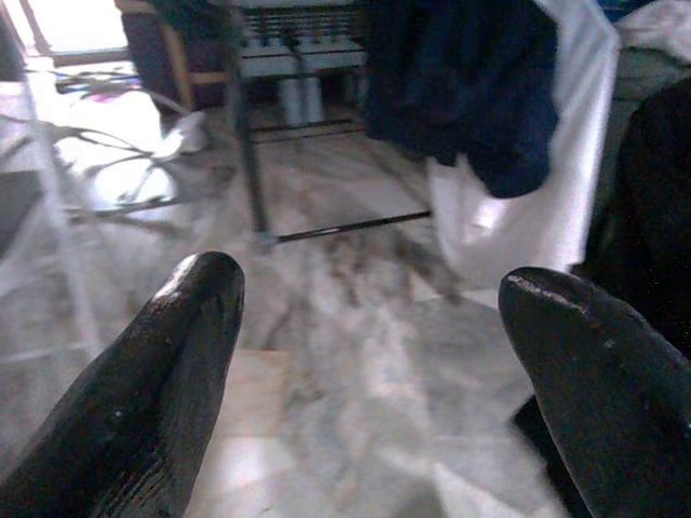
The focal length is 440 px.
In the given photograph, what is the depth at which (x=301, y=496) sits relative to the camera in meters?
0.742

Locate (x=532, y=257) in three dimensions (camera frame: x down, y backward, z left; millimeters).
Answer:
(-2, -803, -339)

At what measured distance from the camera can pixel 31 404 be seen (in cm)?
84.6

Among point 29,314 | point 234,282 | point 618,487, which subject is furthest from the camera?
point 29,314

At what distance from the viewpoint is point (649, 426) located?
60 mm

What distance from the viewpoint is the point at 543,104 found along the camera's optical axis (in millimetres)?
636

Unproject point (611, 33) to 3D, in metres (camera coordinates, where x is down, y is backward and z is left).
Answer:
(-0.318, -0.615, -0.372)

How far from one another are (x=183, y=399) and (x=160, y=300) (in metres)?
0.018

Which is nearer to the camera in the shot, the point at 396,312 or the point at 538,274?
the point at 538,274

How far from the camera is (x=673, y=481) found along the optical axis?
0.185 ft

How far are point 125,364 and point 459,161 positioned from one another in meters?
0.818

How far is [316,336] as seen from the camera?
38.98 inches

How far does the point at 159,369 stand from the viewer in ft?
0.203

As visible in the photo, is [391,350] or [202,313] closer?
[202,313]

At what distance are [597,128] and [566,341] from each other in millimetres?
714

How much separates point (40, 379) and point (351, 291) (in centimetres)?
68.8

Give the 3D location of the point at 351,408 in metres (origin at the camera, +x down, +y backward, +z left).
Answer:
(0.295, -0.861, -0.005)

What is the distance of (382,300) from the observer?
1.082 meters

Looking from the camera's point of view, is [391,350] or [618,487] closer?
[618,487]

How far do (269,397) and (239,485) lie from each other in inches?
6.65

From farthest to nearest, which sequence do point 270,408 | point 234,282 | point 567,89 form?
1. point 270,408
2. point 567,89
3. point 234,282

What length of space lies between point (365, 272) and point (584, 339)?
1.086 metres

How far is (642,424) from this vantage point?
0.061 metres
